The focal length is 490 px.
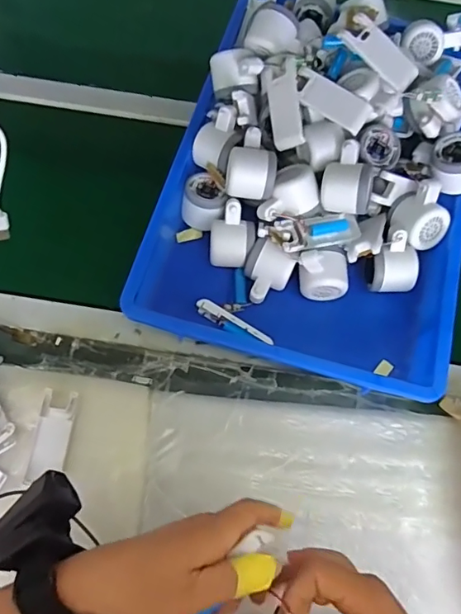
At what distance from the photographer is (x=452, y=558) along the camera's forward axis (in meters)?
0.513

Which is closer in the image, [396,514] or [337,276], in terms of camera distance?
[396,514]

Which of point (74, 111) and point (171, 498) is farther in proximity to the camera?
point (74, 111)

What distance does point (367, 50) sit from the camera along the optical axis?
585mm

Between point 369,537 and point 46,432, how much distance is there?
0.368 m

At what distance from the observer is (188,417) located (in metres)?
0.561

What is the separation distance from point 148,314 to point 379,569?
368mm

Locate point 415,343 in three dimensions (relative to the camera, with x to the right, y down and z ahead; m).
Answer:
(0.228, 0.045, 0.606)

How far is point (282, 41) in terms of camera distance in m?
0.620

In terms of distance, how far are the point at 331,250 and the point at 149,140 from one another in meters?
0.380

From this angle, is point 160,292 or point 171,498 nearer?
point 171,498

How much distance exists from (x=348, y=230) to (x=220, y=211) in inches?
6.27

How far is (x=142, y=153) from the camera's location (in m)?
0.791

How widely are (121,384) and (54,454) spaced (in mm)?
103

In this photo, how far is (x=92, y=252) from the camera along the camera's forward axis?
801 mm

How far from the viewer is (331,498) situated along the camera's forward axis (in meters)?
0.539

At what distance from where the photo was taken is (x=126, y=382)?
0.575 m

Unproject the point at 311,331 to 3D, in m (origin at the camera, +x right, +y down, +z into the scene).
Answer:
(0.101, 0.030, 0.610)

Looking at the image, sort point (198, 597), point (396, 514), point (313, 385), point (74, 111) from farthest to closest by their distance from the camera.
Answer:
point (74, 111), point (313, 385), point (396, 514), point (198, 597)

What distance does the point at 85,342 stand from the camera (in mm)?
591

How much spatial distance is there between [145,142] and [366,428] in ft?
1.797

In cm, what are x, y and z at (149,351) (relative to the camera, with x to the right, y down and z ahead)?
(-9.7, 5.4, 59.0)

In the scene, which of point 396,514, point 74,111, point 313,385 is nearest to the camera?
point 396,514
